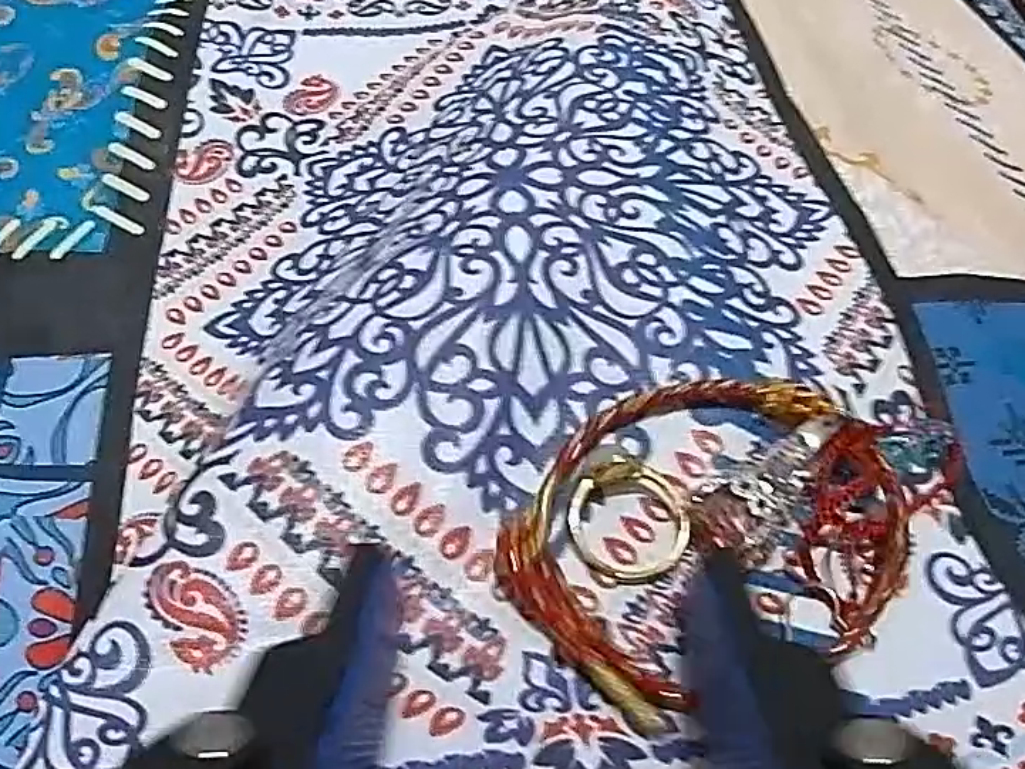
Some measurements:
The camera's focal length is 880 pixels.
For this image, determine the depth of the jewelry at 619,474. It's 13.6 centimetres away.
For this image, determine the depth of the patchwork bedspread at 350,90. It's 23.8 centimetres away.
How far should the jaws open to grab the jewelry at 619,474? About 1.9 centimetres across.
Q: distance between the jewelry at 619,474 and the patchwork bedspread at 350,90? Roughly 15.4 centimetres in a straight line.
